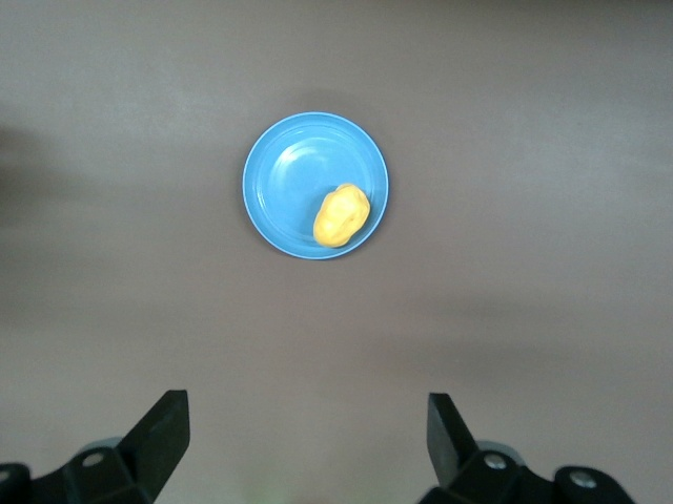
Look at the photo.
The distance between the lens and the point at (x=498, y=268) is 0.60 m.
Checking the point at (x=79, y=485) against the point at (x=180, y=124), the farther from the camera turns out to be the point at (x=180, y=124).
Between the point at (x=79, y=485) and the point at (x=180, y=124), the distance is 0.54 m.
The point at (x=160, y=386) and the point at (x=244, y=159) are 0.37 m apart.
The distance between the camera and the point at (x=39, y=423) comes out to 0.62 m.
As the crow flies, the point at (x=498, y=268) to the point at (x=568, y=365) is 0.19 m.
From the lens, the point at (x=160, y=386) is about 0.61 m away.
